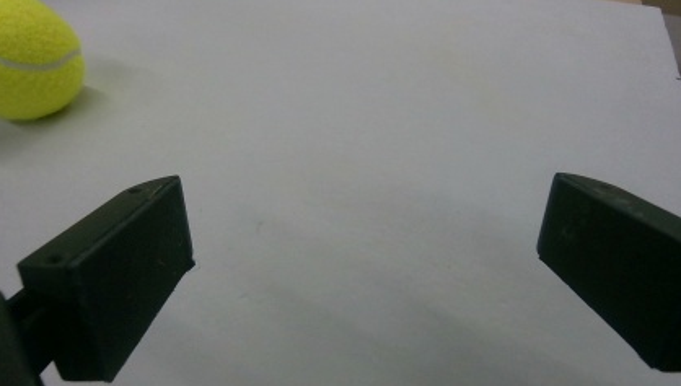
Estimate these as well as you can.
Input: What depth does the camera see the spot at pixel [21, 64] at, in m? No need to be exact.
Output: roughly 0.17 m
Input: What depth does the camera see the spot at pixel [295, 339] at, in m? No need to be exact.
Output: roughly 0.12 m
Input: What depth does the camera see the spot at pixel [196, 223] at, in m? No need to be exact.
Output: roughly 0.15 m
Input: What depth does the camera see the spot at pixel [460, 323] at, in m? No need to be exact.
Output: roughly 0.12 m
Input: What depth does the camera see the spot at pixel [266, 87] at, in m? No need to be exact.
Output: roughly 0.22 m
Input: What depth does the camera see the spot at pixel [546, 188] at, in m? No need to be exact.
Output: roughly 0.16 m
